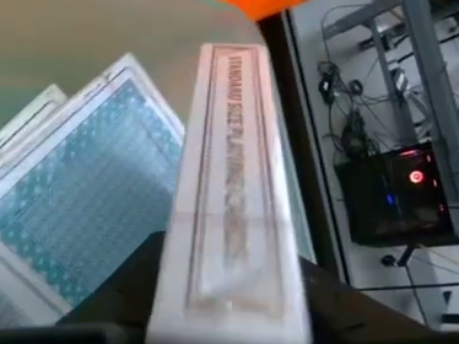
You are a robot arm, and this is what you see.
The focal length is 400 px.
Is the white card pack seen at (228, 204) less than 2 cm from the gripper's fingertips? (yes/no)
No
